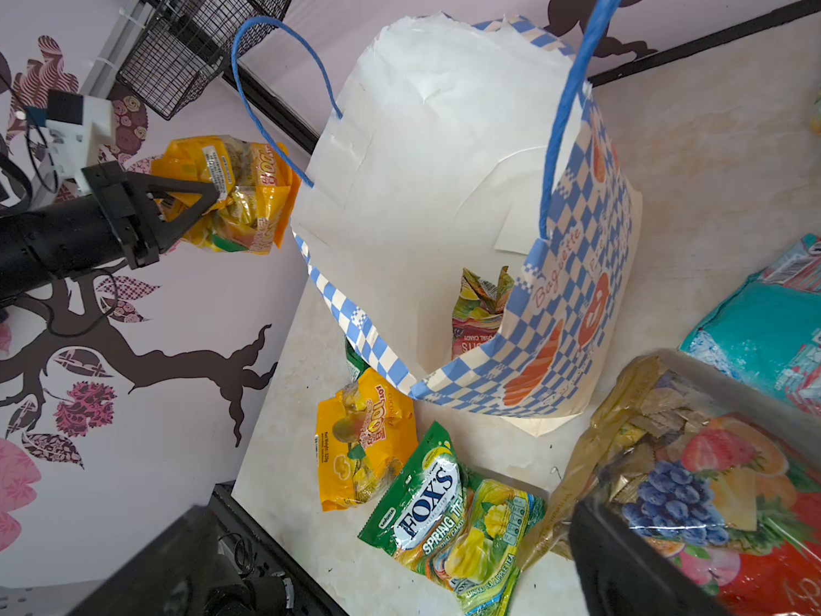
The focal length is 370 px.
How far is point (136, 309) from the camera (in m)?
0.639
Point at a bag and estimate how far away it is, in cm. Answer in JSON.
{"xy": [434, 167], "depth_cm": 44.4}
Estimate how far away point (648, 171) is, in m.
0.416
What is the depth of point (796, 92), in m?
0.351
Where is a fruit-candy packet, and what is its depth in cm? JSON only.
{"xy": [365, 421], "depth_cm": 47.5}
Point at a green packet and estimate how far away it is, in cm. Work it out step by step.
Location: (448, 522)
Opposite edges: (431, 579), (502, 483)
Span in pixels = sqrt((502 - 431)^2 + (579 - 483)^2) = 119 px
Actual span ≈ 11.8 cm
Depth = focal length * actual span / span in pixels = 370 * 11.8 / 119 = 36.7 cm
